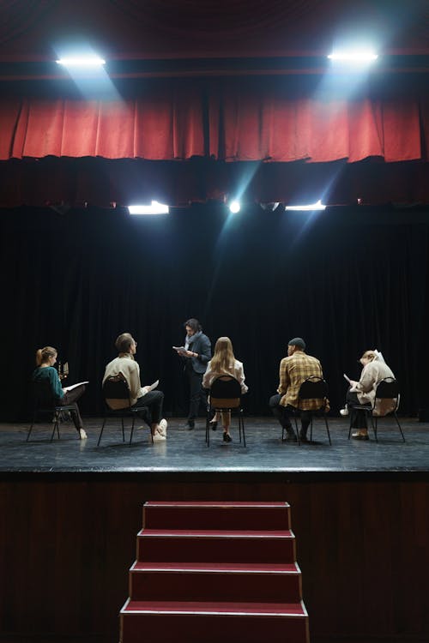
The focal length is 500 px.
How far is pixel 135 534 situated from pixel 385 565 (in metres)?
1.76

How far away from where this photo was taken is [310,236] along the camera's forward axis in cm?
891

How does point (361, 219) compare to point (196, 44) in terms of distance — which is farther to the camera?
point (361, 219)

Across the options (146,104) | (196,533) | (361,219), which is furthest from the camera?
(361,219)

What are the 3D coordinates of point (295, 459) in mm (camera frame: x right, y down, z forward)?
(704, 1196, 4301)

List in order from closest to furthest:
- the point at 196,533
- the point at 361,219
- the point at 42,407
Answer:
1. the point at 196,533
2. the point at 42,407
3. the point at 361,219

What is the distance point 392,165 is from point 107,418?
5953 millimetres

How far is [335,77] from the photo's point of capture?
3.88m

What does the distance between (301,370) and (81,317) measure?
4867 millimetres

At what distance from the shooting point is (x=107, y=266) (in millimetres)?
9039

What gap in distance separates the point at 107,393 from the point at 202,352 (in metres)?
1.76

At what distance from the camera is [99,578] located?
3.46 meters

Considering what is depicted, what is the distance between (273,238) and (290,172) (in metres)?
4.05

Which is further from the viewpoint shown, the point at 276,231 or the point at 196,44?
the point at 276,231

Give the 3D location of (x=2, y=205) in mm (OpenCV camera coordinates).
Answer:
(-2133, -1168, 4973)

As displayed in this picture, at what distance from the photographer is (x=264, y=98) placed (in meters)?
4.00

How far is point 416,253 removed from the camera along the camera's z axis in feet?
28.2

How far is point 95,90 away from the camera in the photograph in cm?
398

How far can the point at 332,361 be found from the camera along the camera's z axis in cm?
877

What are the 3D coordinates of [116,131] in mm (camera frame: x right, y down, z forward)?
(-791, -1531, 3988)

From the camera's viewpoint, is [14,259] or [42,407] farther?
[14,259]

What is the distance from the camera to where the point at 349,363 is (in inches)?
345

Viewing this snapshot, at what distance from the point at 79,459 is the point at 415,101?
4101 millimetres
